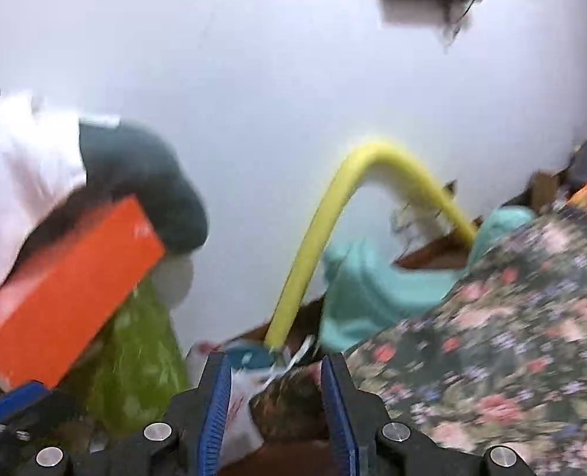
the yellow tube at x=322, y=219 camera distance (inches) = 39.5
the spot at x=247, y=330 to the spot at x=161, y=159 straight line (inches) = 26.7
